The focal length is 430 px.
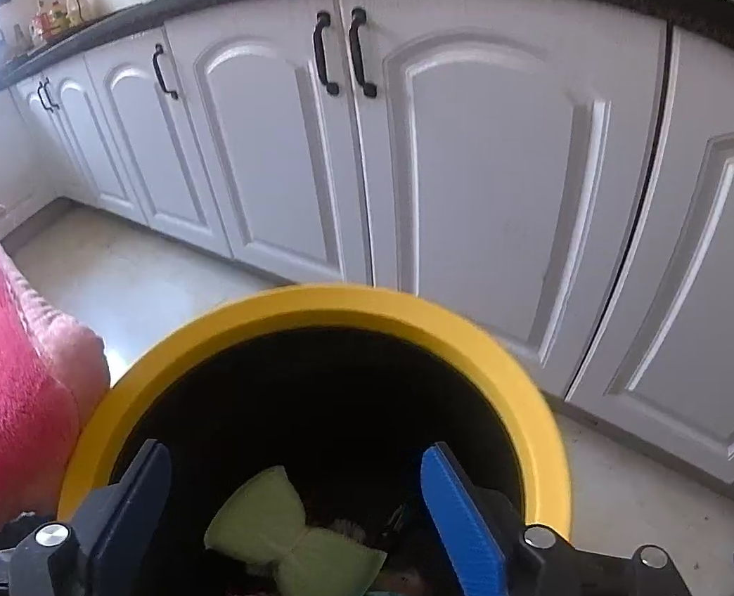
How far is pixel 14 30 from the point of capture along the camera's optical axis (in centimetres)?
130.5

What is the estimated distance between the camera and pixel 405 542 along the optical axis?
35.1 centimetres

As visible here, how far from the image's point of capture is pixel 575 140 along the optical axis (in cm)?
42.6

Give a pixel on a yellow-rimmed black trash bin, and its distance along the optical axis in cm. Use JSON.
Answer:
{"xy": [320, 314], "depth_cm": 28.3}

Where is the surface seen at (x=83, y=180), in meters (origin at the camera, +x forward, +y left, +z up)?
(1.283, 1.005, 0.461)

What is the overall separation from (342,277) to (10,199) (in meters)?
1.562

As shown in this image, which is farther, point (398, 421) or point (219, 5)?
point (219, 5)

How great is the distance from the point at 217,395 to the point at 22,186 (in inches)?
71.25

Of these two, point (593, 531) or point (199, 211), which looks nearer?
point (593, 531)

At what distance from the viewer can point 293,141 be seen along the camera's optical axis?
67.3 cm

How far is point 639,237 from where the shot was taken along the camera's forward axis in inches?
17.43

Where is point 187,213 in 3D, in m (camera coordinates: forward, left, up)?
(1.020, 0.450, 0.225)

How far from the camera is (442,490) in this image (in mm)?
98

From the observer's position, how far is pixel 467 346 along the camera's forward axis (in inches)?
9.79

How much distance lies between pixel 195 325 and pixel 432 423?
177 millimetres

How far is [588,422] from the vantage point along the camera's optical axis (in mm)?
709

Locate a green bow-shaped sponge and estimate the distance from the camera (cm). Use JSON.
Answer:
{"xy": [299, 554], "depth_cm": 28.6}

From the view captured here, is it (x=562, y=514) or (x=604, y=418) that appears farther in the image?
(x=604, y=418)

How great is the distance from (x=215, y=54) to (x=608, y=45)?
23.42 inches
